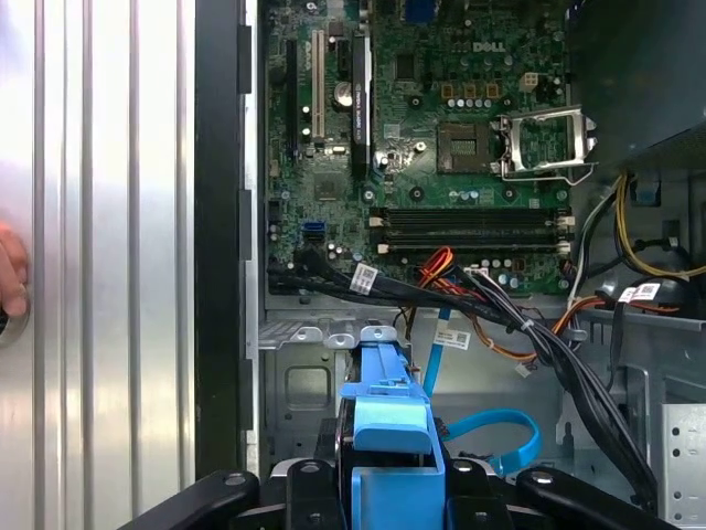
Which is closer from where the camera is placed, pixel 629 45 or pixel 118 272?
pixel 629 45

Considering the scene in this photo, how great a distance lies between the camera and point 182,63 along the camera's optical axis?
1.211 feet

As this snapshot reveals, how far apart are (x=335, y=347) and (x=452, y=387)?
0.19 metres

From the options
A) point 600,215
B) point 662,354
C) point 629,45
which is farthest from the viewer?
point 600,215

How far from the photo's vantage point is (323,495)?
96 mm

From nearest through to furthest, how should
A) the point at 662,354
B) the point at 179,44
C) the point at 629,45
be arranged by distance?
the point at 662,354 → the point at 629,45 → the point at 179,44

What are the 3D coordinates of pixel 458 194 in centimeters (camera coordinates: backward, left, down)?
(-35.2, -8.7, -6.0)

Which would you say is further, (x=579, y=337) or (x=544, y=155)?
(x=544, y=155)

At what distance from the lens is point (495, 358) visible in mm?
365

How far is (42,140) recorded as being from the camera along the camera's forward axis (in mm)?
364

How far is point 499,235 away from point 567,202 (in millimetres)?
67

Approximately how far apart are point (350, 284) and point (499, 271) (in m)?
0.14

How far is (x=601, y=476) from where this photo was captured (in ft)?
1.05

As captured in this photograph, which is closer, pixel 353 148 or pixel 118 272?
pixel 353 148

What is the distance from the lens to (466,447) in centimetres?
36.4

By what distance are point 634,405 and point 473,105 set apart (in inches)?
10.61

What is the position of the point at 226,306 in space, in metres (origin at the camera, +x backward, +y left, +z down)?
(-0.190, 0.054, 0.016)

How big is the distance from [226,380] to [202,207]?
0.250ft

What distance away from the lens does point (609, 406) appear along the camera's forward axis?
25.8 cm

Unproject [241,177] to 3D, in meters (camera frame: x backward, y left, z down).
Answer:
(-0.195, 0.049, -0.041)

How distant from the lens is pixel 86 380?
36.2 centimetres

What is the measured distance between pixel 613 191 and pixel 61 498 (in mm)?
515

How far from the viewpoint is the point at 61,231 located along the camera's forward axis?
363 millimetres
